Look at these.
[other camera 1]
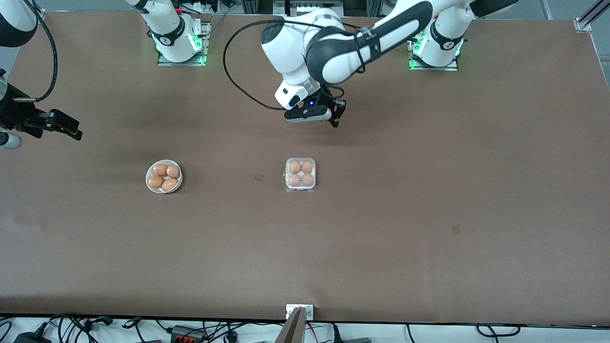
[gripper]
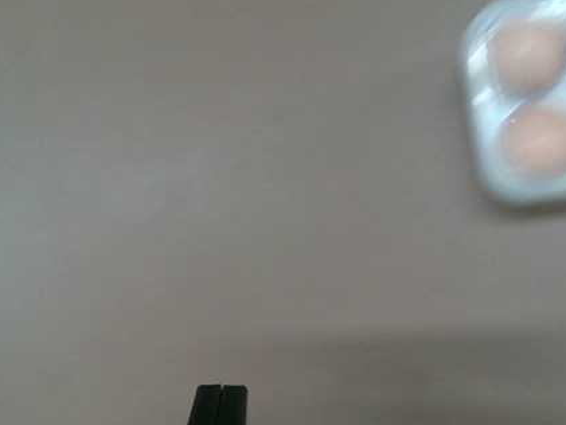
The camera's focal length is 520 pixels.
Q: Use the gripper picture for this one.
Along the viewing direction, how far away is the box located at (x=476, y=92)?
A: Approx. 290 millimeters
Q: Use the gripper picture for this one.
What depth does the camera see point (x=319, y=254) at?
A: Approx. 364 millimeters
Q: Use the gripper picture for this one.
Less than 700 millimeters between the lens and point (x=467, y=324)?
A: Yes
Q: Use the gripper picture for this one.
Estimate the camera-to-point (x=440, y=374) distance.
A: Approx. 329 millimeters
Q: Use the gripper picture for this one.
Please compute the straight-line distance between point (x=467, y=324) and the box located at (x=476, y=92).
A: Approx. 138 millimeters
